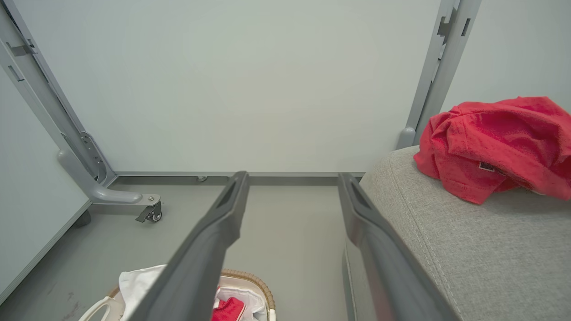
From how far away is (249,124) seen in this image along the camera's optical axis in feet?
2.127

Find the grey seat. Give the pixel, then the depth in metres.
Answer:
(449, 234), 0.233 metres

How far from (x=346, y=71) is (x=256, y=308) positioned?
0.545 m

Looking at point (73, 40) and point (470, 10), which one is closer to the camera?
point (470, 10)

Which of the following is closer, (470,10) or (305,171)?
(470,10)

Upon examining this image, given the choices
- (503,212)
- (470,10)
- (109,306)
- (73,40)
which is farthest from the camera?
(73,40)

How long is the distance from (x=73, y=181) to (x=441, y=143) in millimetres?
871

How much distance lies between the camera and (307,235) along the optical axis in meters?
0.634

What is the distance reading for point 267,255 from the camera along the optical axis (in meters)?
0.590

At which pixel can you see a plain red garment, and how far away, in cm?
(495, 147), 21.4 cm

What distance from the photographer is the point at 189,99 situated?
61.1 centimetres

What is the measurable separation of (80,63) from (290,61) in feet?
1.808

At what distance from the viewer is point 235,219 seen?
0.288 ft

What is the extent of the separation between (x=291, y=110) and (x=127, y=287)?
52.2 centimetres

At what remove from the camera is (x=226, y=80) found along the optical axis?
576 mm

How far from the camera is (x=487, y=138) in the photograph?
220mm

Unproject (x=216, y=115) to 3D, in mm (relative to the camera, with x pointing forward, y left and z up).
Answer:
(636, 195, 129)

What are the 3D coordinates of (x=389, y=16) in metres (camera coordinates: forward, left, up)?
(0.478, -0.226, 0.314)

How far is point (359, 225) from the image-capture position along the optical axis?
0.267 ft
